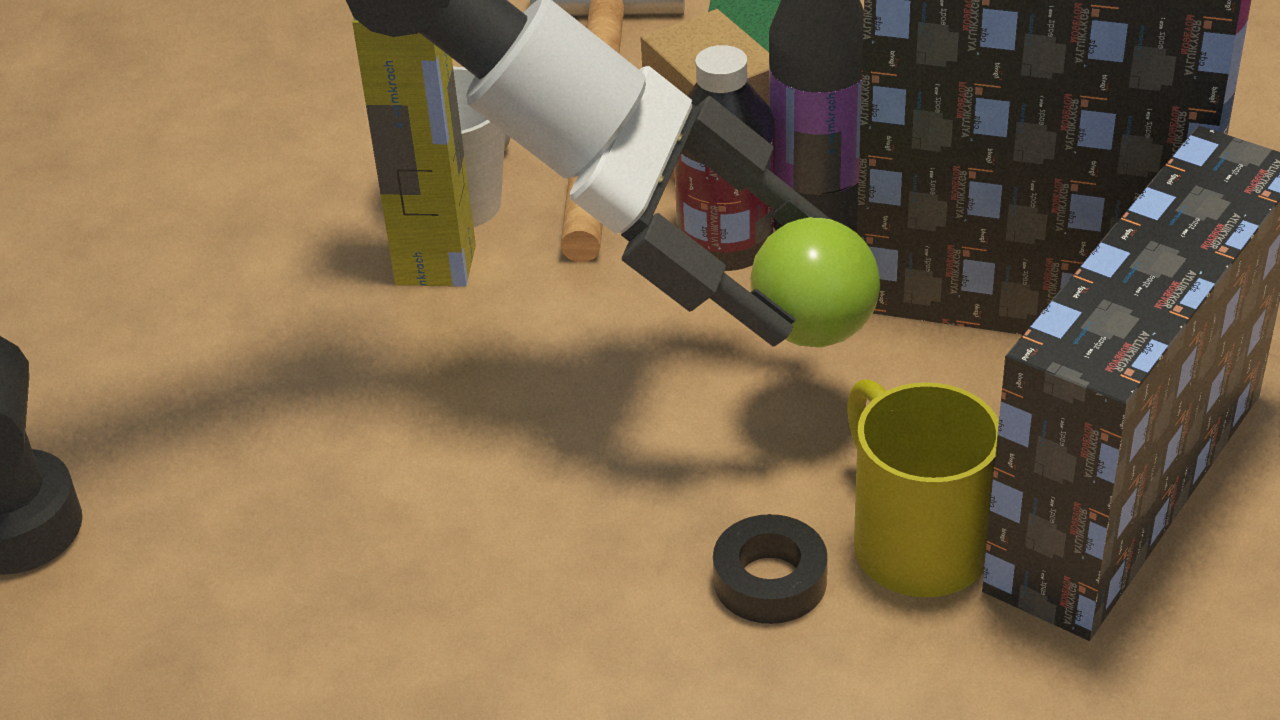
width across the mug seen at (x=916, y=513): 68 mm.
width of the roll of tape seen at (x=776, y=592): 58 mm.
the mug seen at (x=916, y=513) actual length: 110 mm.
